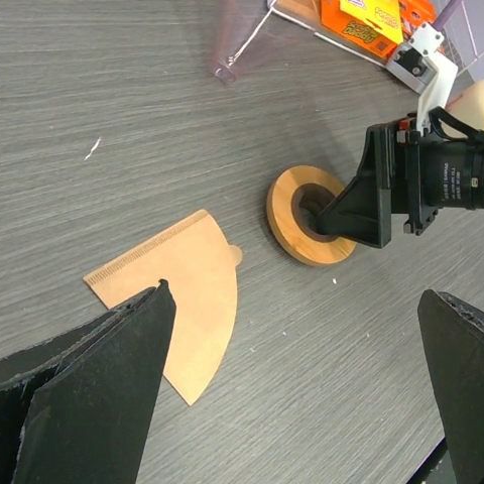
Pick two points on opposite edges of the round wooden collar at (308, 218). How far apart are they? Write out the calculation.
Actual span ≈ 9.8 cm
Edge pixels: (298, 167), (318, 266)
Span in the image = √((318 - 298)² + (266 - 167)²) = 101 px
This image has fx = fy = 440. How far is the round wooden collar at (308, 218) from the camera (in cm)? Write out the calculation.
Distance = focal length · actual span / span in the image = 440 · 9.8 / 101 = 42.7 cm
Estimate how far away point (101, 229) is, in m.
0.321
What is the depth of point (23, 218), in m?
0.295
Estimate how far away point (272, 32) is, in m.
0.513
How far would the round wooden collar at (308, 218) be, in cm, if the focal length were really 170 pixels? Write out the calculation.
Distance = focal length · actual span / span in the image = 170 · 9.8 / 101 = 16.5 cm
